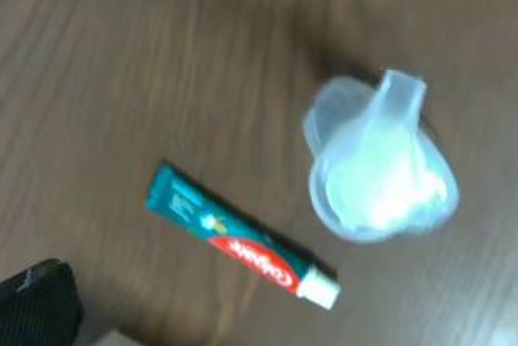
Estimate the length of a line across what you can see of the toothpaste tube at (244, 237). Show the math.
Real size ≈ 14.7 cm
Endpoints: (152, 183), (338, 293)
Size in pixels = sqrt((338 - 152)^2 + (293 - 183)^2) = 216 px
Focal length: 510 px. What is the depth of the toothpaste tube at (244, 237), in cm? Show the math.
Depth = focal length * real size / size in pixels = 510 * 14.7 / 216 = 34.7 cm
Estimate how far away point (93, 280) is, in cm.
37.6
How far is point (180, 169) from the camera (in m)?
0.35
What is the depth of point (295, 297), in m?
0.34
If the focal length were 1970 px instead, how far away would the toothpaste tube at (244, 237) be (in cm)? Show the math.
Depth = focal length * real size / size in pixels = 1970 * 14.7 / 216 = 134.1 cm
